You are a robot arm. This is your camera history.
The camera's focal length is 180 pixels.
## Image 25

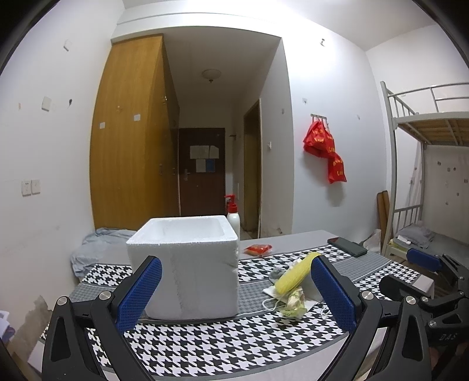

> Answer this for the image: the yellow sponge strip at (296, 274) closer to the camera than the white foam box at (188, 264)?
Nope.
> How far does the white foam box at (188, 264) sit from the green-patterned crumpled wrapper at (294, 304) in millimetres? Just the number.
196
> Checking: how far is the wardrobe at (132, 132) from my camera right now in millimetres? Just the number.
1268
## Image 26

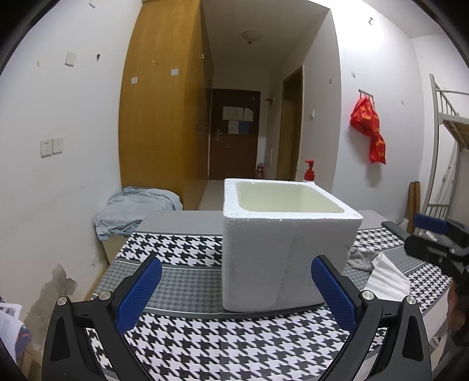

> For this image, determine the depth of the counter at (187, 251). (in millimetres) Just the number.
381
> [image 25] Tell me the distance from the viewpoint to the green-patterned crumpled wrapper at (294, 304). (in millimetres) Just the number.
271
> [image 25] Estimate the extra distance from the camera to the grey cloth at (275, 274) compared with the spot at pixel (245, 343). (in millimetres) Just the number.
190
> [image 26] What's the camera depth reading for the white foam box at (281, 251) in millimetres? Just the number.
196
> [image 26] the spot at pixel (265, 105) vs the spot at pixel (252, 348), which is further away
spot at pixel (265, 105)
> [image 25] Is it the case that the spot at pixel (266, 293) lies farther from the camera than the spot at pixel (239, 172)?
Nope.
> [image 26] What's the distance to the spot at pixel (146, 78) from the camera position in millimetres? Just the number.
1072
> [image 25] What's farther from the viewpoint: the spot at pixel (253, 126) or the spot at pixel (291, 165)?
spot at pixel (253, 126)
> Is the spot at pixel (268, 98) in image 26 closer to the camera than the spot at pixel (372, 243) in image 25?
Nope.
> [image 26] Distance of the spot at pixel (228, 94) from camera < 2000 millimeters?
Nope.
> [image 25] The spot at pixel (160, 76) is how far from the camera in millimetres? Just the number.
1477
